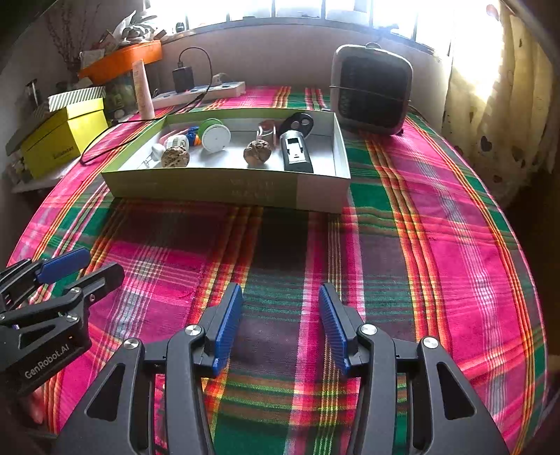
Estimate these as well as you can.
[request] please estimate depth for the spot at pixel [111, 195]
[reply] In camera coordinates, the spot at pixel [111, 195] has a depth of 19.5 centimetres.
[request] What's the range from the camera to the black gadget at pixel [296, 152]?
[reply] The estimated depth of the black gadget at pixel [296, 152] from the camera is 19.1 centimetres.
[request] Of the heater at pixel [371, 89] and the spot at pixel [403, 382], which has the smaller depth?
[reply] Between the spot at pixel [403, 382] and the heater at pixel [371, 89], the nearer to the camera turns out to be the spot at pixel [403, 382].
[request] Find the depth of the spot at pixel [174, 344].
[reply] The spot at pixel [174, 344] has a depth from the camera of 6.6 centimetres.
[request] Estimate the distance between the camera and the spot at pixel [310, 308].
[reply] From where the picture was taken, the spot at pixel [310, 308] is about 12.2 centimetres away.
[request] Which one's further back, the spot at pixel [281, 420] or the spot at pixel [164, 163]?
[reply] Given the spot at pixel [281, 420] and the spot at pixel [164, 163], the farther one from the lens is the spot at pixel [164, 163].
